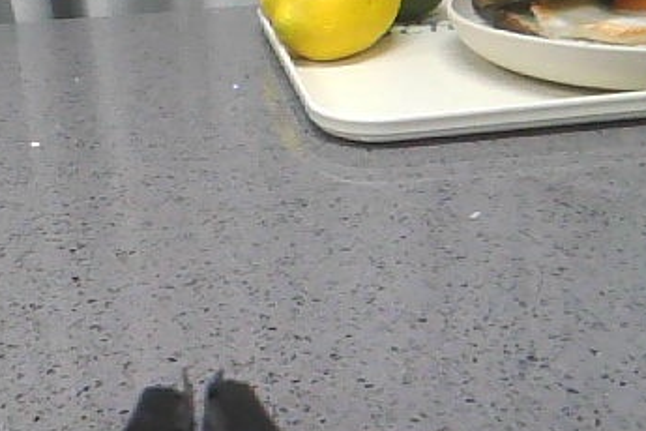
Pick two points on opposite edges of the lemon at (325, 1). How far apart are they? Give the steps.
Actual size: about 7.3 cm
Endpoints: (270, 1), (399, 1)
Apparent size = 399 - 270 = 129 px
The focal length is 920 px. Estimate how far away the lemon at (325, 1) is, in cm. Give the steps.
Distance = focal length * actual size / apparent size = 920 * 7.3 / 129 = 52.1 cm
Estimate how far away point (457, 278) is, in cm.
30.0
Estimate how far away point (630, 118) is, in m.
0.42
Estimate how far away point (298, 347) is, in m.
0.27
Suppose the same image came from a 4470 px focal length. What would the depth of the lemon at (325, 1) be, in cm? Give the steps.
Distance = focal length * actual size / apparent size = 4470 * 7.3 / 129 = 253.0 cm
